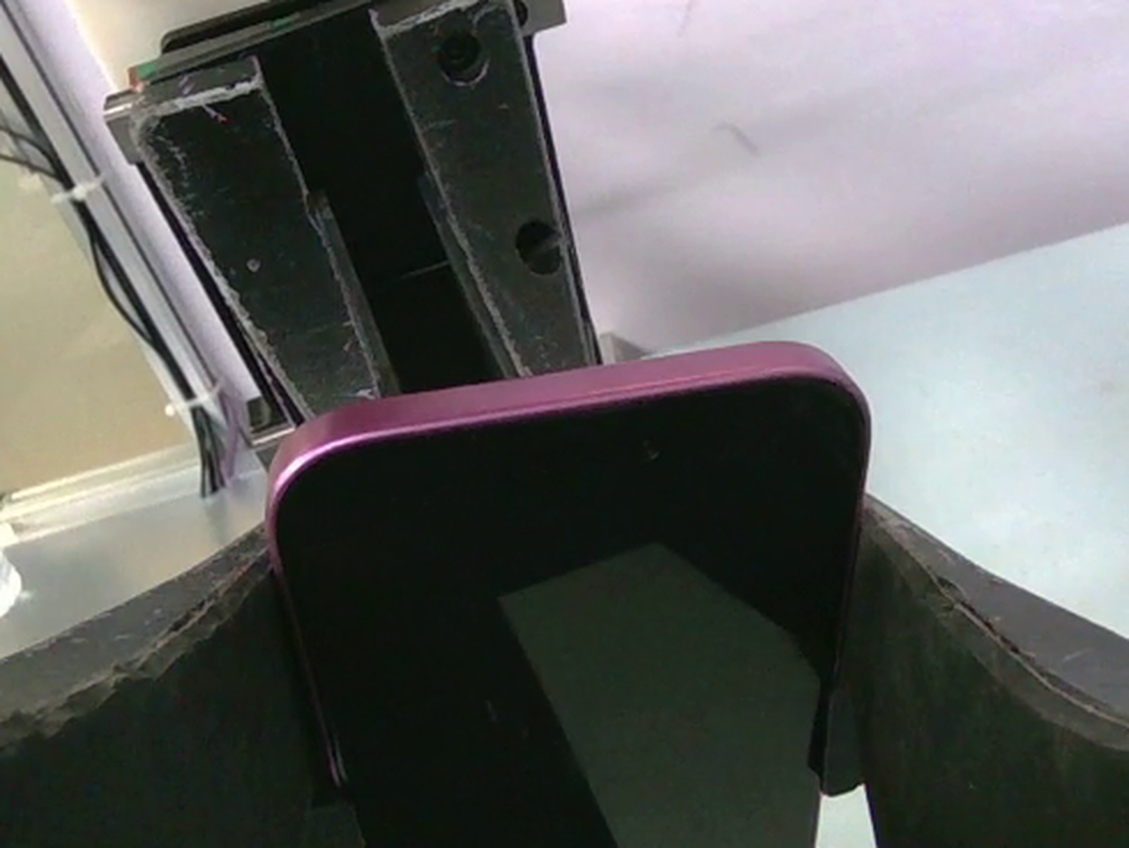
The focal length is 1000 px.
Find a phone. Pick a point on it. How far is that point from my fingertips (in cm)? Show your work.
Where the fingertips would meet: pixel (583, 517), depth ≈ 14.9 cm
Phone: pixel (563, 540), depth ≈ 11.2 cm
Ahead = object depth - fingertip depth = 11.2 - 14.9 = -3.7 cm
Right of the fingertips ≈ -0.2 cm
Down from the fingertips ≈ -0.2 cm
Distance = √(ahead² + right² + down²) = √((-3.7)² + (-0.2)² + (-0.2)²) = 3.7 cm
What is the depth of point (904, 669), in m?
0.112
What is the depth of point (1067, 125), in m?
0.671
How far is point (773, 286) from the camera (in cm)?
71.8
